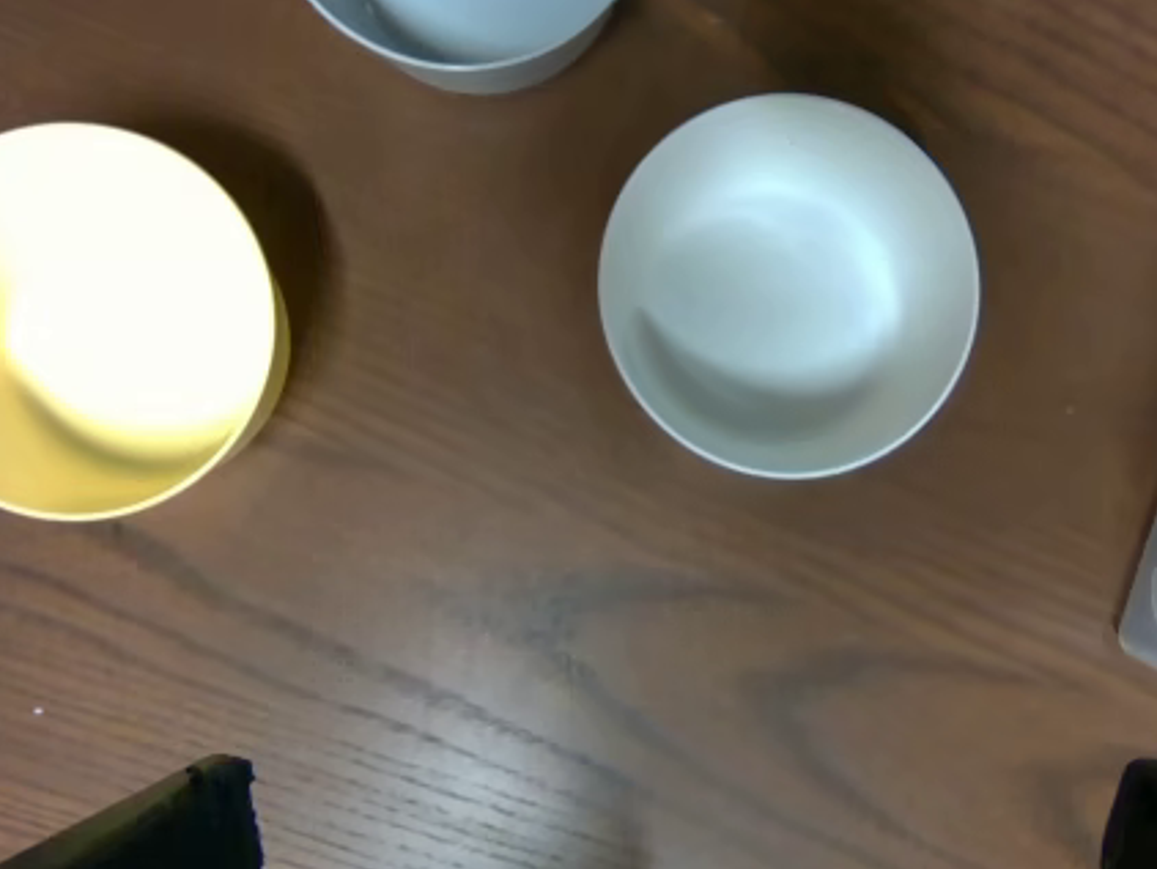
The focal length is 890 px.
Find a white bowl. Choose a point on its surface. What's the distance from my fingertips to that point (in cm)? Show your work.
Where the fingertips would meet: at (659, 810), depth ≈ 9.5 cm
White bowl: at (788, 280), depth ≈ 32.0 cm
Forward = object depth - fingertip depth = 32.0 - 9.5 = 22.5 cm
Right of the fingertips ≈ 4.4 cm
Down from the fingertips ≈ -11.1 cm
Straight-line distance = √(forward² + right² + down²) = √(22.5² + 4.4² + (-11.1)²) = 25.5 cm
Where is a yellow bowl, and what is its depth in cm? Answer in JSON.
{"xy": [75, 316], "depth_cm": 30.4}
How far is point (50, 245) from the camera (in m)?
0.296
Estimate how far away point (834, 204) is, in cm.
31.3
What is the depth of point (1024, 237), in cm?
32.8
